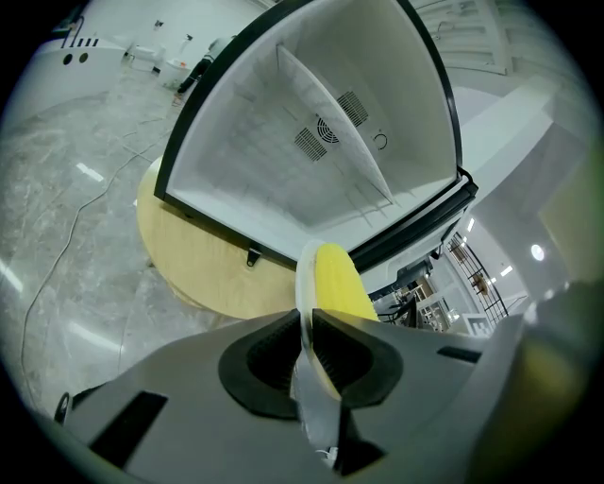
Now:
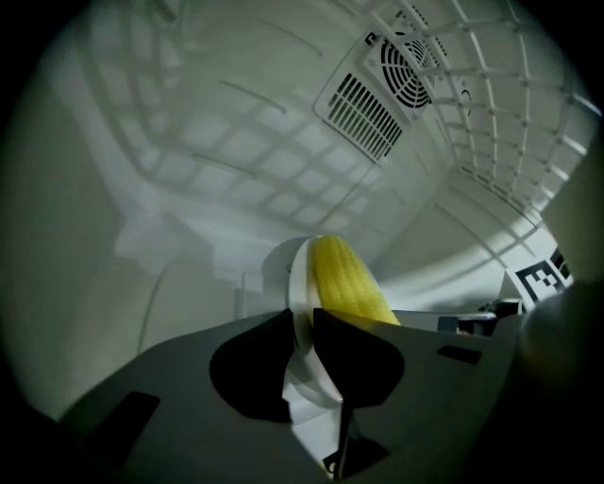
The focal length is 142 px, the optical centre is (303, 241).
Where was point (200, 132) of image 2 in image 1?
[253, 135]
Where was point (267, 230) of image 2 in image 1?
[262, 175]
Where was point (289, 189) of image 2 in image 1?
[275, 162]
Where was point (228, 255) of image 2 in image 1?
[246, 177]
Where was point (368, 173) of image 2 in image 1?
[308, 165]
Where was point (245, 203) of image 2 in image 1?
[259, 162]
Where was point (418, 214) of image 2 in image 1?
[338, 195]
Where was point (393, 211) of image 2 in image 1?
[321, 187]
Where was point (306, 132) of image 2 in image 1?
[285, 146]
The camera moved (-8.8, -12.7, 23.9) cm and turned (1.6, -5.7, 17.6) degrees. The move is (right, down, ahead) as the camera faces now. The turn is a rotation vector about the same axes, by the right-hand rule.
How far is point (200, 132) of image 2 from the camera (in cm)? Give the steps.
Same point in image 1: (253, 135)
Lens distortion: too large to triangulate
Estimated depth: about 7.9 cm
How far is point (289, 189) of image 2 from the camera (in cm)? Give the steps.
Same point in image 1: (275, 162)
Lens distortion: too large to triangulate
Estimated depth: about 13.4 cm
